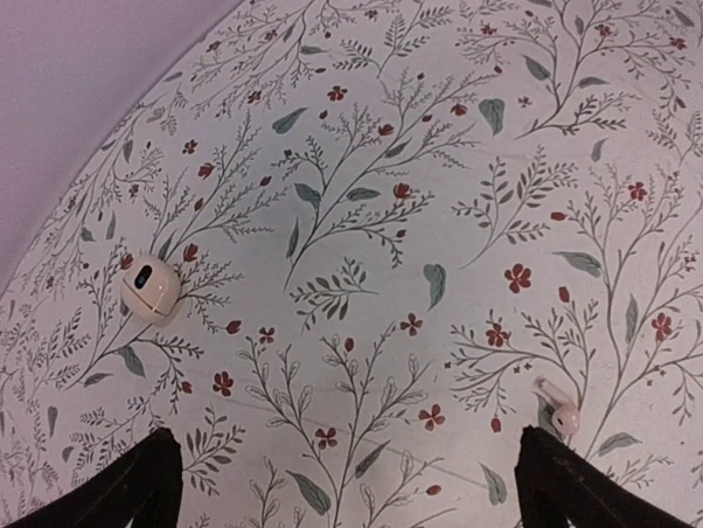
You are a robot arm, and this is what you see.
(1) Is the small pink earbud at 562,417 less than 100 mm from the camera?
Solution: No
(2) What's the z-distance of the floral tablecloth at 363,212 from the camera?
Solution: 259 mm
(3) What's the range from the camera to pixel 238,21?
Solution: 386 mm
